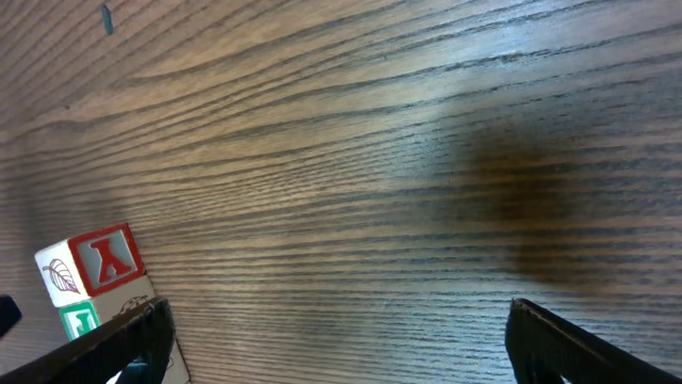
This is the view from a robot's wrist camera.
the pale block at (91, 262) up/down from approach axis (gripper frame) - down 1.1 inches
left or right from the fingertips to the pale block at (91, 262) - left
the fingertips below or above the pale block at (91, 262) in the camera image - below
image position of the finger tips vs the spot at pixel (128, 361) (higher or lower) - higher
